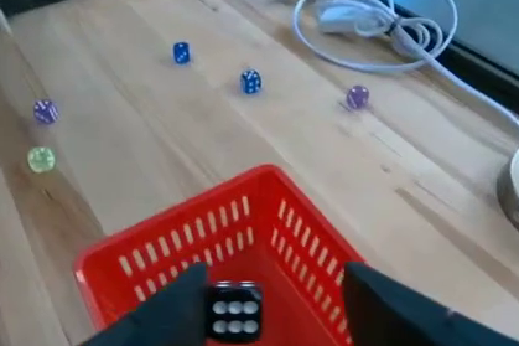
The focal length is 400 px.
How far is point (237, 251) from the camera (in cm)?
23.9
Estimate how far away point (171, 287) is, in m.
0.088
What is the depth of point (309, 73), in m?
0.357
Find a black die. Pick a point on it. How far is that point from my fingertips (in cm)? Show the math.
Where the fingertips would meet: at (282, 274), depth ≈ 10.9 cm
Black die: at (233, 301), depth ≈ 9.6 cm
Forward = object depth - fingertip depth = 9.6 - 10.9 = -1.3 cm
Right of the fingertips ≈ -1.3 cm
Down from the fingertips ≈ 0.4 cm
Total distance = √(forward² + right² + down²) = √((-1.3)² + (-1.3)² + 0.4²) = 1.9 cm
